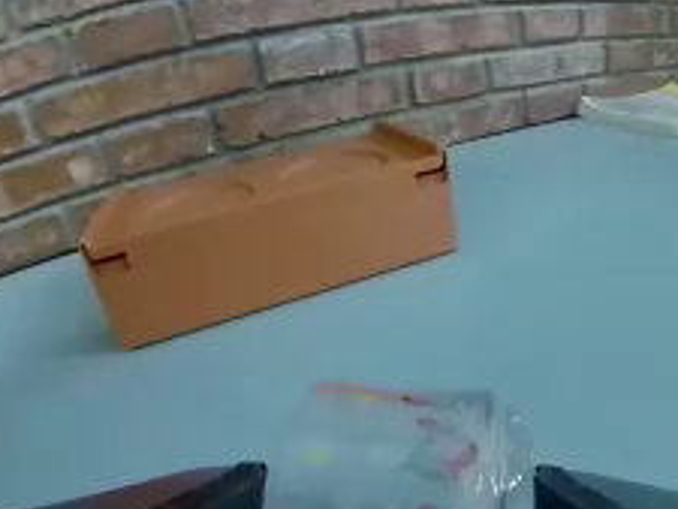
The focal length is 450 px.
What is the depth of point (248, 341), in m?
0.270
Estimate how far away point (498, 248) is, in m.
0.332
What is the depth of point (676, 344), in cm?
21.6
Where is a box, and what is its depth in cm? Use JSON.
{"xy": [269, 236], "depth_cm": 27.7}
